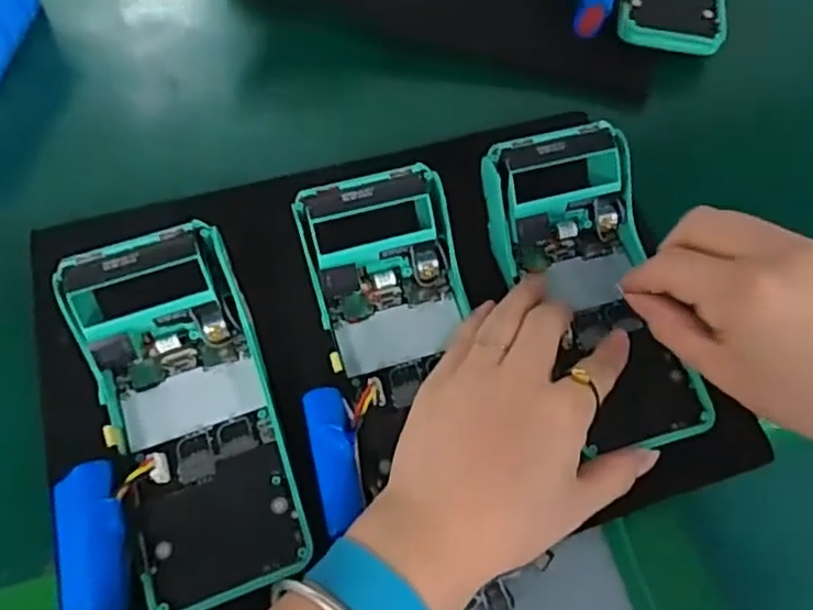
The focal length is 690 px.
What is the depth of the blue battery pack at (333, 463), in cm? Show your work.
Edge pixels: (321, 388), (346, 531)
Actual size ≈ 6.7 cm
Apparent size = √((346 − 321)² + (531 − 388)²) = 145 px
Distance = focal length × actual size ÷ apparent size = 690 × 6.7 ÷ 145 = 31.9 cm
